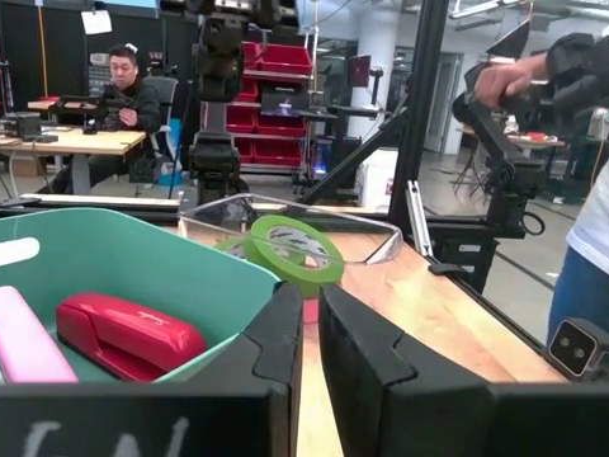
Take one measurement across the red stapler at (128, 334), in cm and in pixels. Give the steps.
True size ≈ 6.2 cm
Endpoints: (114, 374), (140, 305)
Apparent size = √((140 − 114)² + (374 − 305)²) = 74 px
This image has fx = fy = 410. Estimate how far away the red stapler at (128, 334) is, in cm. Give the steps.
Depth = focal length × true size / apparent size = 410 × 6.2 / 74 = 34.4 cm
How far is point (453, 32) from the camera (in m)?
4.823
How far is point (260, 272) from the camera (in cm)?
31.1
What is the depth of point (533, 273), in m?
2.898
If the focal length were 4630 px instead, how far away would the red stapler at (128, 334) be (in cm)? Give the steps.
Depth = focal length × true size / apparent size = 4630 × 6.2 / 74 = 387.9 cm
